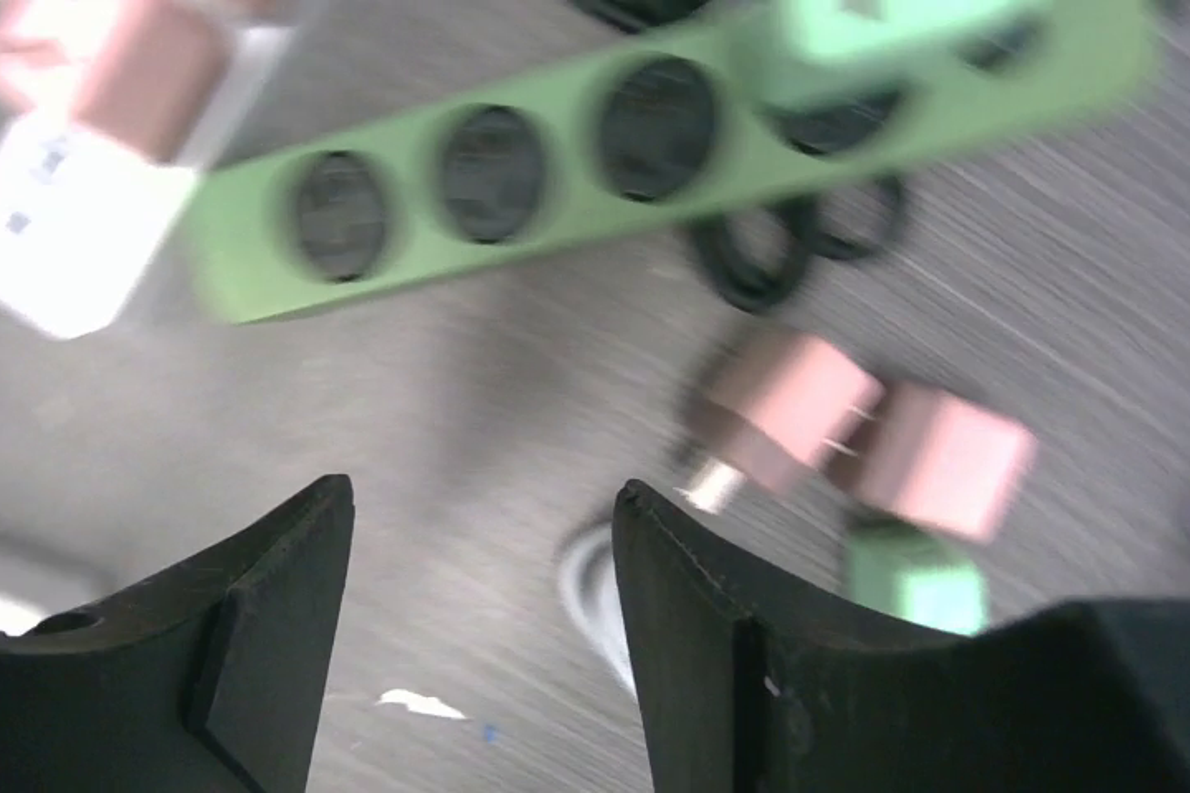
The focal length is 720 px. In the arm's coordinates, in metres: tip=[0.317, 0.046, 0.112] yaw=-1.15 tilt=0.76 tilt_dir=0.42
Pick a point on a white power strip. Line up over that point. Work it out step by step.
White power strip: pixel (70, 213)
Going straight down, the gripper lands at: (483, 425)
Gap right in the picture ≈ -0.120 m
Gap up in the picture ≈ 0.067 m
Picture right, in the arm's axes = (cos(yaw), sin(yaw)) = (cos(-1.15), sin(-1.15)) = (0.408, -0.913)
Picture up, in the arm's axes = (-sin(yaw), cos(yaw)) = (0.913, 0.408)
Move = gap right × picture right + gap up × picture up = -0.120 × (0.408, -0.913) + 0.067 × (0.913, 0.408) = (0.012, 0.137) m
Goal = tip + move = (0.317, 0.046) + (0.012, 0.137) = (0.329, 0.183) m
Distance to move = √(0.012² + 0.137²) = 0.138 m
Lined up before the move (within 0.02 m)? 0.138 ≥ 0.02, so no
